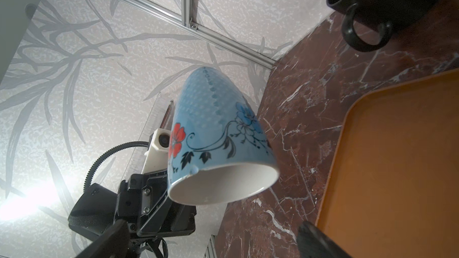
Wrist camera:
[request] Sweeping across the image from its left edge, which of the mug near 222,164 or the handle near 357,43 would the gripper draw level with first?
[reply] the mug
[request] If you counted objects on each side of the photo's vertical midline, which side's count, left or right, would leave out the orange tray near 389,215?
[reply] left
[request] Would a gripper moving from the handle near 357,43 to the mug near 222,164 need to go leftward in the frame?
[reply] yes
[request] With y measured upward from the image's bottom edge, which of the mug near 222,164 or the handle near 357,43 comes first when sorting by y ascending?
[reply] the mug
[request] Suppose a robot drags the orange tray near 389,215 a little to the left. Relative to the image, is that away from the centre or toward the centre?
[reply] toward the centre
[request] Suppose the lens is sharp at the distance of the handle near 357,43. Is the mug near 222,164 blurry from being in front of the focus or behind the focus?
[reply] in front of the focus
